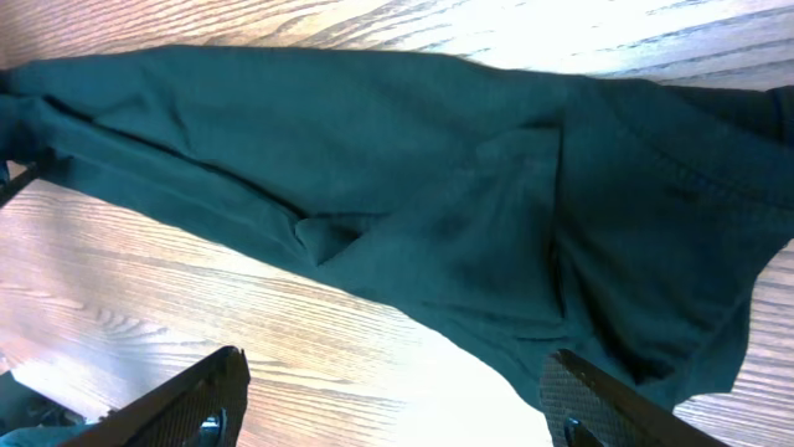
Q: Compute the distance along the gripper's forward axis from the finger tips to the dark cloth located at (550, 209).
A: 103 mm.
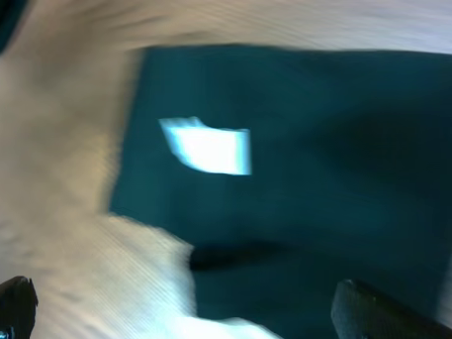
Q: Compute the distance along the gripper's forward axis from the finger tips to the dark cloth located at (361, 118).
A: 134 mm.
